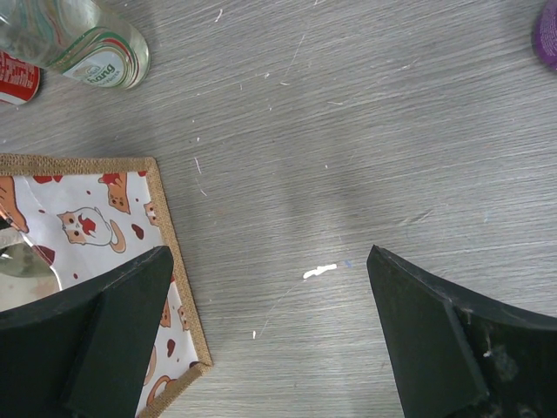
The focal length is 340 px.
In this image, is the point at <457, 231> over 40 cm away from the camera? Format: JSON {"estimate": false}
In this image, is the point at <532, 49> over 40 cm away from the camera? Format: JSON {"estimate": false}
In this image, is the point at <263, 145> over 45 cm away from the camera? Format: JSON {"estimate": false}
